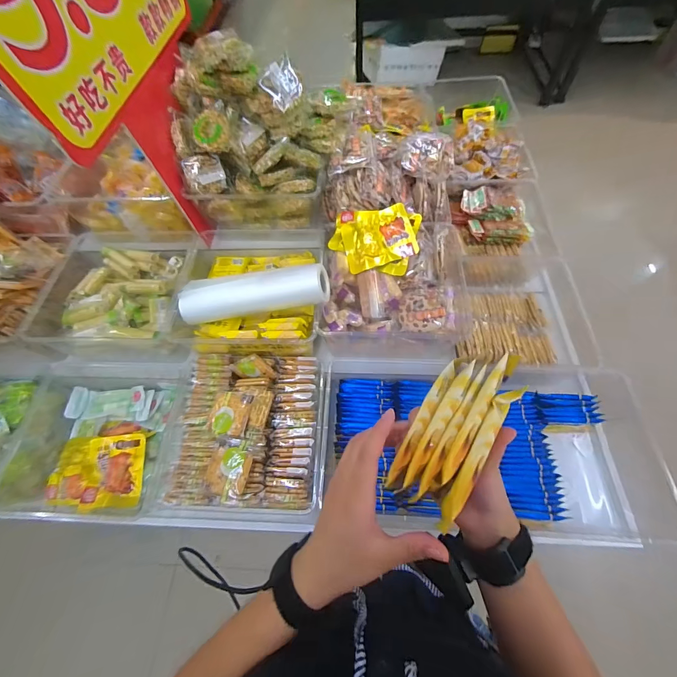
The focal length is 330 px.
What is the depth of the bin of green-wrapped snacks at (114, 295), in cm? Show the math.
Opposite edges: (20, 337), (186, 248)
True size ≈ 42.9 cm
Size in pixels = sqrt((186 - 20)^2 + (337 - 248)^2) = 188 px
Depth = focal length * true size / size in pixels = 330 * 42.9 / 188 = 75.3 cm
